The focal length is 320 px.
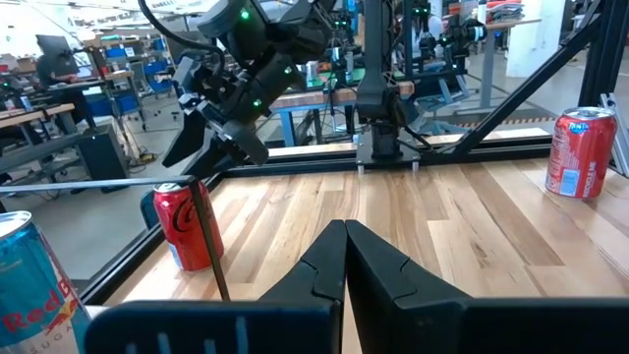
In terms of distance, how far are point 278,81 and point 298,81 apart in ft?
0.11

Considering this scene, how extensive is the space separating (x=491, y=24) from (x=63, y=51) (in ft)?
15.69

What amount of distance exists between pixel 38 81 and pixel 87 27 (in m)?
1.26

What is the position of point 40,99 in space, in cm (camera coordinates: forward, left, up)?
(323.8, 283.5, 82.2)

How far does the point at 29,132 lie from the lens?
10.115 ft

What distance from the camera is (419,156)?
2.080ft

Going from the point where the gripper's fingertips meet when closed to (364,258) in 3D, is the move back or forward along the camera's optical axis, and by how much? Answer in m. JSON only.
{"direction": "back", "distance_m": 0.032}

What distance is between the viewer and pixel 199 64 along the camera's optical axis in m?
0.34

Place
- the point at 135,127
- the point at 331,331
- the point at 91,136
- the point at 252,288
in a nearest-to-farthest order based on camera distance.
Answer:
1. the point at 331,331
2. the point at 252,288
3. the point at 91,136
4. the point at 135,127

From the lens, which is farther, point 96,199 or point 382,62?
point 96,199

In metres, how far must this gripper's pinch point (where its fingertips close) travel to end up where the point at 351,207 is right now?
0.42

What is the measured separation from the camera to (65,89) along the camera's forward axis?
3.41 m

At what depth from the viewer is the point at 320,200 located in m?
0.57

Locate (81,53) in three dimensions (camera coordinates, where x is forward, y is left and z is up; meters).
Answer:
(3.980, 2.977, 1.595)

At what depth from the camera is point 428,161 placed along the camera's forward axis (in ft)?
2.10

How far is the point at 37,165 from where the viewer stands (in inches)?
139.23

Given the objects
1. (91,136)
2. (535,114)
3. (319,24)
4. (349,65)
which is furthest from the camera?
(535,114)

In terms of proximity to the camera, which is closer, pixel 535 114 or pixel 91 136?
pixel 91 136

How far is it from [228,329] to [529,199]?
21.80 inches

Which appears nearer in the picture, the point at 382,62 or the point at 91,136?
the point at 382,62

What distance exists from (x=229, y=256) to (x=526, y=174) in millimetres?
514

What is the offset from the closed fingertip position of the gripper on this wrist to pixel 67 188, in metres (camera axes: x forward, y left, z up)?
(0.154, 0.218, 0.012)

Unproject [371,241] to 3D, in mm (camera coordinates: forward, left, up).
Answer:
(86, -15, -17)

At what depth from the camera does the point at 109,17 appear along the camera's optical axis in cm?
429.0

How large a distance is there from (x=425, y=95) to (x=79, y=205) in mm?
3510

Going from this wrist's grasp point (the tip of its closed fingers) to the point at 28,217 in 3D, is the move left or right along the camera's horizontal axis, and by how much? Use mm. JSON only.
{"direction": "left", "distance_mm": 202}

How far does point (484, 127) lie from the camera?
60.1 cm
